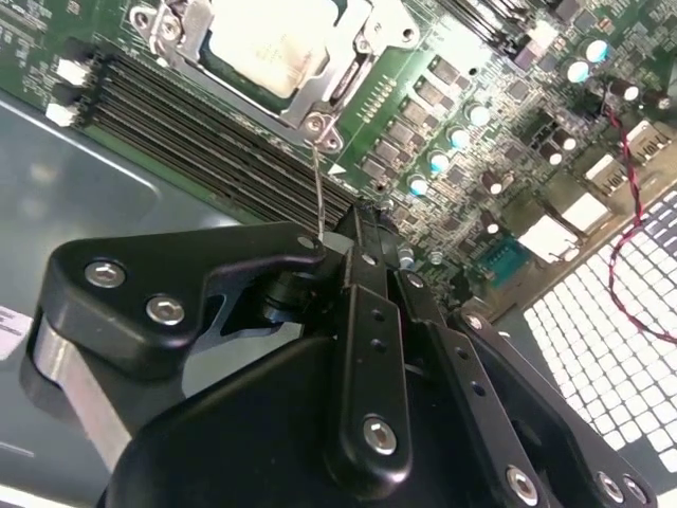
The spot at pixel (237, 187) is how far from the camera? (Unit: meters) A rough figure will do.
Estimated at 0.21 m.
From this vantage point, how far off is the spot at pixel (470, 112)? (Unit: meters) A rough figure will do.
The spot at pixel (470, 112) sits about 0.18 m away.
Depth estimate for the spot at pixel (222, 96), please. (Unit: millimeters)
Approximately 185 mm.
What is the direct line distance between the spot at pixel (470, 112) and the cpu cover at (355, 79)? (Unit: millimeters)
About 51 mm, straight-line.
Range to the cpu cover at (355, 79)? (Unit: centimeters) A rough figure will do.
It's roughly 18 cm from the lens.
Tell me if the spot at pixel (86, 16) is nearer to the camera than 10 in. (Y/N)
Y
